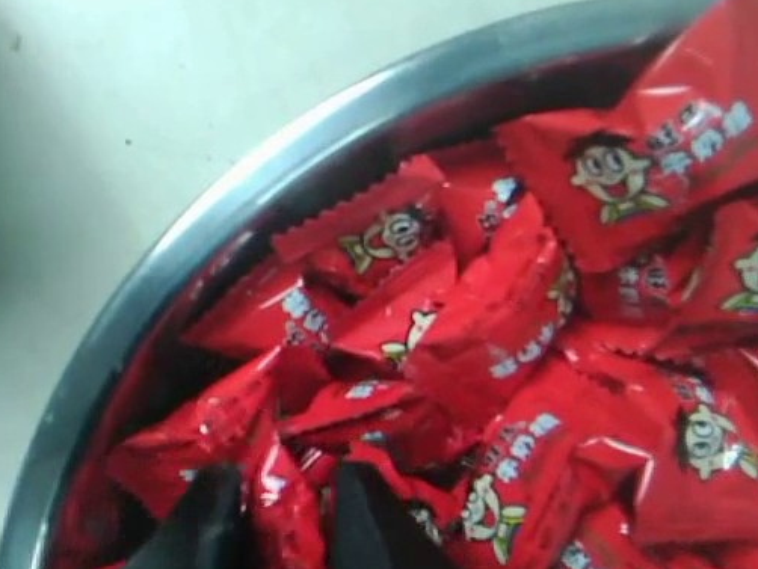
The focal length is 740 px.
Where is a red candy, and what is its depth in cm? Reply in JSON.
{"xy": [692, 133], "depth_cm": 10.9}
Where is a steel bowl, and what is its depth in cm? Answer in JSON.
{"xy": [568, 55], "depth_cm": 11.6}
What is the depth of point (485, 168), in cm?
13.3
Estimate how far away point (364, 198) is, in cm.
11.7
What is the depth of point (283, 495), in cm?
10.6
